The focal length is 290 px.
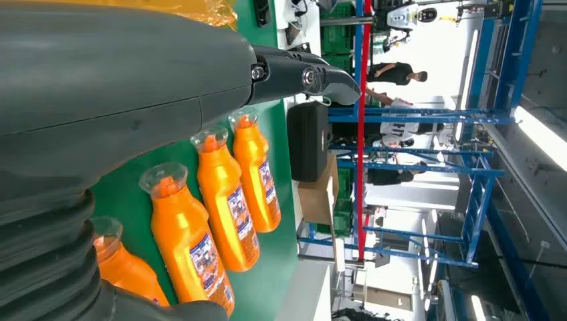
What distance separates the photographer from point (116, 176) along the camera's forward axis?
1.163ft

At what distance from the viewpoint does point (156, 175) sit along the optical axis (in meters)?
0.392
